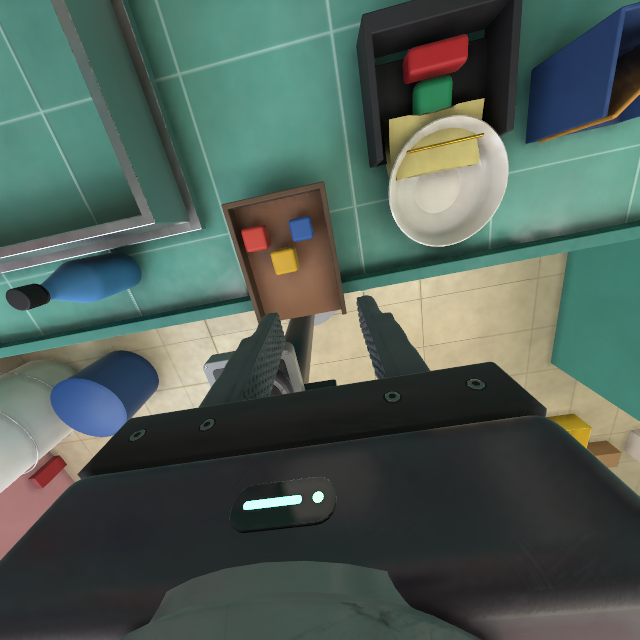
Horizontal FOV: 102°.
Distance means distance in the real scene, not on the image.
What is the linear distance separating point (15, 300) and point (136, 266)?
0.173 meters

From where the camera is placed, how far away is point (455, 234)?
41.5 cm

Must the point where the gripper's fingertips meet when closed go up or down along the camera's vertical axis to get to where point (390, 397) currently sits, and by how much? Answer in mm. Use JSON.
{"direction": "down", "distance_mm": 20}

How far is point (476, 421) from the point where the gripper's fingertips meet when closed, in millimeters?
136

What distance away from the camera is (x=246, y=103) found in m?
0.380

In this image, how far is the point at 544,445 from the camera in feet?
0.152

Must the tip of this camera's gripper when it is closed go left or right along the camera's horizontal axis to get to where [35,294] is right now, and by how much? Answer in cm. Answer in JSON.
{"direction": "left", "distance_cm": 34.8}

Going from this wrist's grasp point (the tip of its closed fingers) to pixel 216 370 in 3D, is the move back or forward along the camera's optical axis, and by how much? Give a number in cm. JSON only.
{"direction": "forward", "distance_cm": 24.3}

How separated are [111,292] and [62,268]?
0.065m

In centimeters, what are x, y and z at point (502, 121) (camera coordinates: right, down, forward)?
(24.2, -26.3, 34.3)

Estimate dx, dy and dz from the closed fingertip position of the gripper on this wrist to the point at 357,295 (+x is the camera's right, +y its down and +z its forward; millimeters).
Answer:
(203, -132, 1211)

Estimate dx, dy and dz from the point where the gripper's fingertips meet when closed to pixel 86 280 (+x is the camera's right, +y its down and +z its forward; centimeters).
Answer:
(-33.6, -5.7, 18.7)

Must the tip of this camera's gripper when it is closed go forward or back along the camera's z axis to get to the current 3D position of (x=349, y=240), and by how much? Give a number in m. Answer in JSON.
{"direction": "forward", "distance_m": 0.265}

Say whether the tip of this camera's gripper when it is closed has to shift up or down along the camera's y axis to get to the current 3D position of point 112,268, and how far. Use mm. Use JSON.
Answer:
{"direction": "up", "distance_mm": 82}

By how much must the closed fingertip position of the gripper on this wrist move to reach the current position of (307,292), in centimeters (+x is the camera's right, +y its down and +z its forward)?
(-2.1, -4.7, 25.7)

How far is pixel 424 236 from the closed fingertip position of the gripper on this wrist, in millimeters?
321

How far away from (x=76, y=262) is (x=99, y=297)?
56 mm

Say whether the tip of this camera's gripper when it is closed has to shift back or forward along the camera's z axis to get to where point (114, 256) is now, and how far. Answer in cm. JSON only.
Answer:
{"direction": "forward", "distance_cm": 24.9}

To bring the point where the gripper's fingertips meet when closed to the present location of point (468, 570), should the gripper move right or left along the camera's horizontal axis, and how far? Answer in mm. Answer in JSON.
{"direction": "right", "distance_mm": 19}

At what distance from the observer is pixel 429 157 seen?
376 mm
